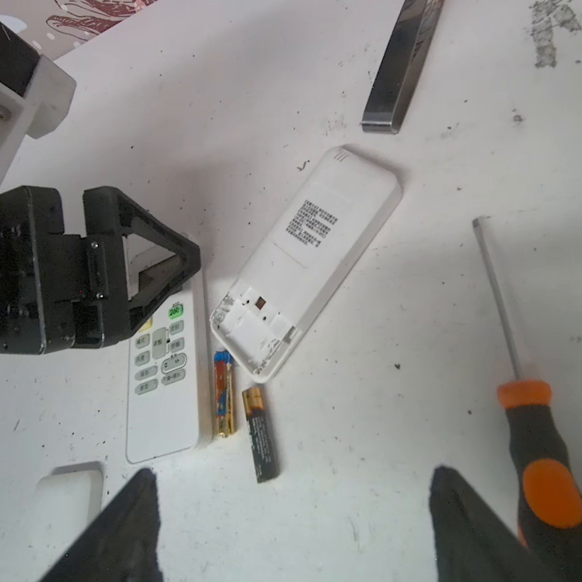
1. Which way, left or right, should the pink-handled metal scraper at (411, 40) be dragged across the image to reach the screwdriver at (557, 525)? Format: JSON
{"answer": "right"}
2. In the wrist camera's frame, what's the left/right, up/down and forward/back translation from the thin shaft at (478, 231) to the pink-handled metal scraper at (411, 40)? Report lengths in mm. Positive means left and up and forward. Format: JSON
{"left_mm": 22, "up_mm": 106, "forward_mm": 37}
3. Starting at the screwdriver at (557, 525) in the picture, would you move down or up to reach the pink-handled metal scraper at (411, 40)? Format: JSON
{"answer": "up"}
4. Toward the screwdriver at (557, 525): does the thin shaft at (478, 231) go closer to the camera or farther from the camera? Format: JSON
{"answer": "closer"}
